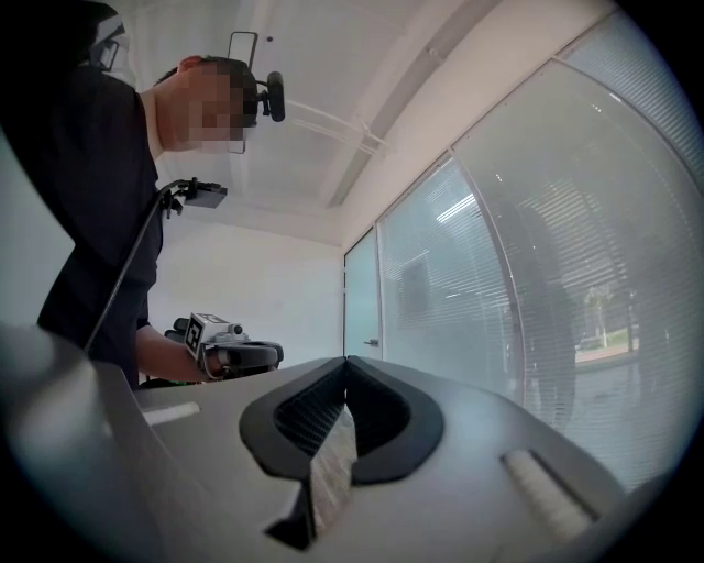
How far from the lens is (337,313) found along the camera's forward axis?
2.197 metres

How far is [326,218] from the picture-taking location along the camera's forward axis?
2.756 m

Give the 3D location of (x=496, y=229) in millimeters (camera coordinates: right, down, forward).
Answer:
(738, -226, 651)

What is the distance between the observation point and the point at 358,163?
2205 mm

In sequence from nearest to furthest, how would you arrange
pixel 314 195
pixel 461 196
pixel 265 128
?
pixel 461 196
pixel 265 128
pixel 314 195

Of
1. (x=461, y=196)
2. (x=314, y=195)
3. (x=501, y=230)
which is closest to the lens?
(x=501, y=230)

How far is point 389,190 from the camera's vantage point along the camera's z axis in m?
1.600

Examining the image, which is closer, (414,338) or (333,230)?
(414,338)

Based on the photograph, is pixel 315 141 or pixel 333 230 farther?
pixel 333 230

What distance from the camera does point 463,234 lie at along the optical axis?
0.850 m

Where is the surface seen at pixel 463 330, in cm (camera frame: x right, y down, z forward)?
(62.5, 30.4, 77.2)

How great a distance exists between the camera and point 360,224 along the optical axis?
213.5 centimetres

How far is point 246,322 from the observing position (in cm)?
179.6

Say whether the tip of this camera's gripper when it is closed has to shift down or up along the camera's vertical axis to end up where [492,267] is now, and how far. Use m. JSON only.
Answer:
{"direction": "up", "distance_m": 0.086}

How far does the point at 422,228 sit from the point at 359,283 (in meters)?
1.012

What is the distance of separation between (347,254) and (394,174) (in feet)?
4.217

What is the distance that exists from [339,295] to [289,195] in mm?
1892

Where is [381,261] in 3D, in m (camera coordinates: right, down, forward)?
(0.320, -0.131, 1.606)

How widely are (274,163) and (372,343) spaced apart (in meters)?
2.672

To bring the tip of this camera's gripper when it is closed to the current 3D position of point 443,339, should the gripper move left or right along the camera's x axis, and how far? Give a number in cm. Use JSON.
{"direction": "right", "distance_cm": 57.6}

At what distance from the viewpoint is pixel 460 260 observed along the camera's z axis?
33.96 inches

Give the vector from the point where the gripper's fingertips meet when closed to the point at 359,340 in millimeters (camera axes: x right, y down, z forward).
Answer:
(124, 670, 1639)

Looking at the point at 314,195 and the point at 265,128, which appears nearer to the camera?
the point at 265,128

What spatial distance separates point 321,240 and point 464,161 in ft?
6.854

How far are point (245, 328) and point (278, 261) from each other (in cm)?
97.0

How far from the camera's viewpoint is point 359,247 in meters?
2.119

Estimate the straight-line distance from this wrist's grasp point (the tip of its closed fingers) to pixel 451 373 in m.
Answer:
1.025
